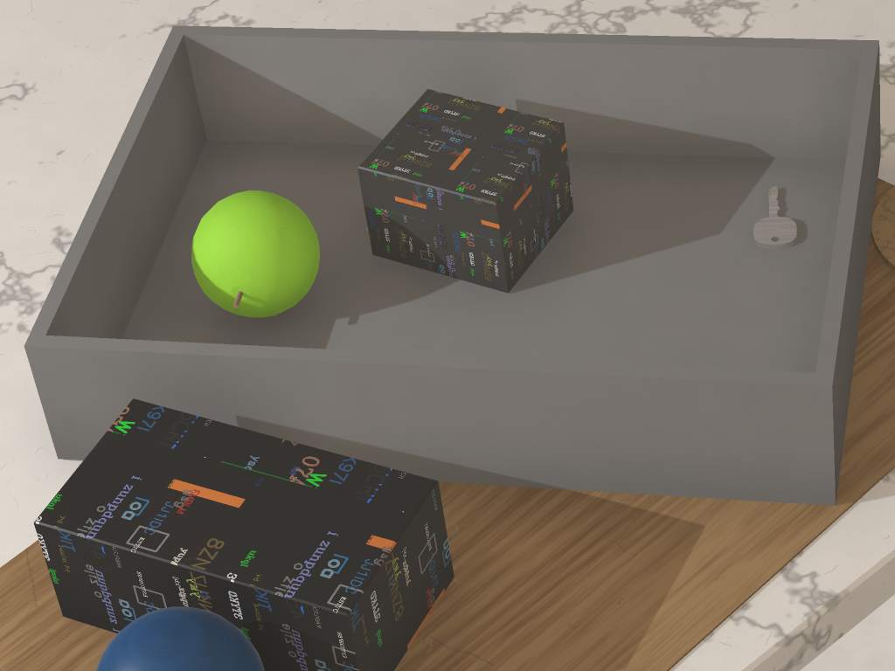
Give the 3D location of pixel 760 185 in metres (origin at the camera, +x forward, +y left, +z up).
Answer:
(1.393, -0.165, 0.079)

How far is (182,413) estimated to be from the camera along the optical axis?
122.1 cm

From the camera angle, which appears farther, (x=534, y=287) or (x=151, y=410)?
(x=534, y=287)

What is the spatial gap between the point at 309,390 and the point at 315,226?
0.195 m

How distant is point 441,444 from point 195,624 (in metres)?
0.181

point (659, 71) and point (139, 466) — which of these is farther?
point (659, 71)

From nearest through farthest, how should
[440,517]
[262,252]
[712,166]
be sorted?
[440,517] < [262,252] < [712,166]

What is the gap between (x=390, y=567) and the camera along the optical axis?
1144mm

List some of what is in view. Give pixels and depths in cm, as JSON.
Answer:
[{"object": "box", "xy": [467, 190], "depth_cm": 132.3}]

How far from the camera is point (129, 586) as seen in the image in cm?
117.8

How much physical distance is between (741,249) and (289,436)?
0.262m

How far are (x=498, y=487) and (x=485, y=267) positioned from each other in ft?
0.468

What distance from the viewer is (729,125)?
1.400 metres

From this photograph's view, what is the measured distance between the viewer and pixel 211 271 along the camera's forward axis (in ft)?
4.349

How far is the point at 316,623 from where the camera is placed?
3.706ft

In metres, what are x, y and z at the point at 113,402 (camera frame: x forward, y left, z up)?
(1.267, 0.160, -0.032)

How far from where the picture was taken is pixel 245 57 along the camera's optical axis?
56.47 inches

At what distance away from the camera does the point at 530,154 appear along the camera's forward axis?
1338 millimetres
